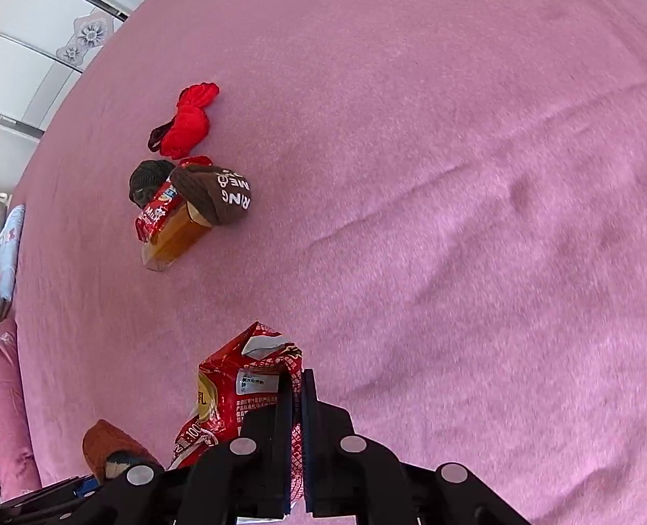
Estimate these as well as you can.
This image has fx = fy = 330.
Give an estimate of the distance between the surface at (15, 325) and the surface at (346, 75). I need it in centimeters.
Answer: 118.2 centimeters.
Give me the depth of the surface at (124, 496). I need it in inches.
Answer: 1.9 inches.
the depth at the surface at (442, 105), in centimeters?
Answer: 22.1 centimeters.
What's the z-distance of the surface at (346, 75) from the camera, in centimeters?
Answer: 27.1 centimeters.
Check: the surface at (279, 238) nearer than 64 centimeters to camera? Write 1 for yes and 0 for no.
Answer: 1
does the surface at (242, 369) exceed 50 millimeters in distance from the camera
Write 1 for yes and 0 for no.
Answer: 1
